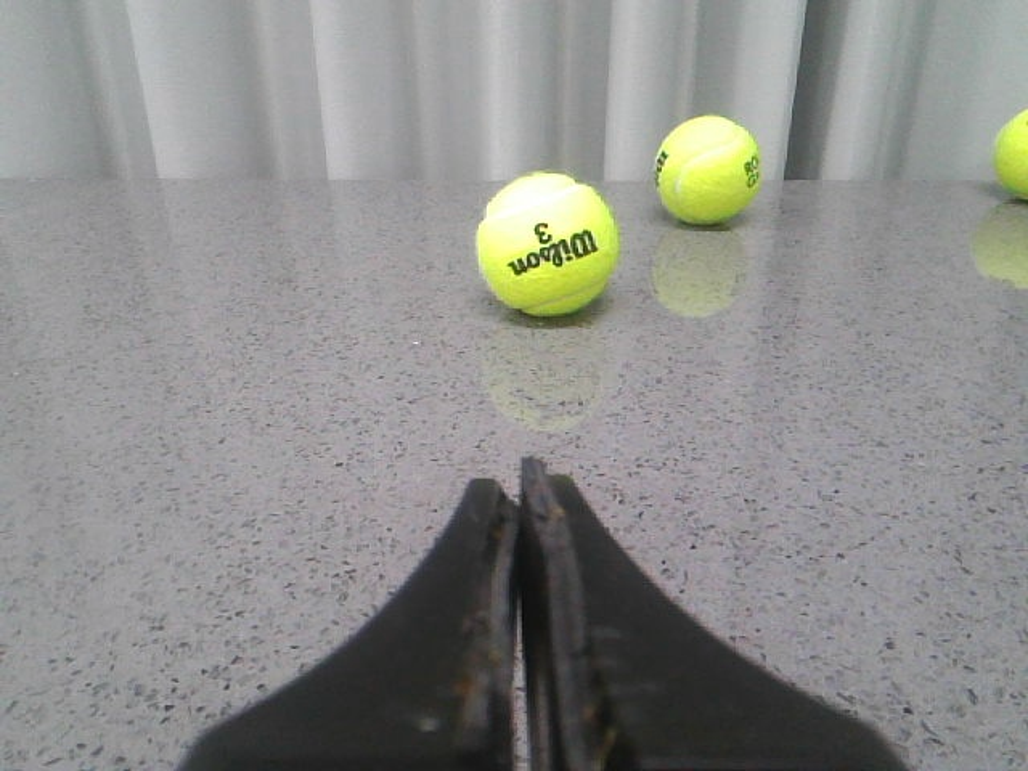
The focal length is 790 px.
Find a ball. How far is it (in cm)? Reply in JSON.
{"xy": [548, 244], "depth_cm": 34.9}
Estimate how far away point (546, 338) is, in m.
0.360
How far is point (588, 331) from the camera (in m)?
0.365
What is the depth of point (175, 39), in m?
0.597
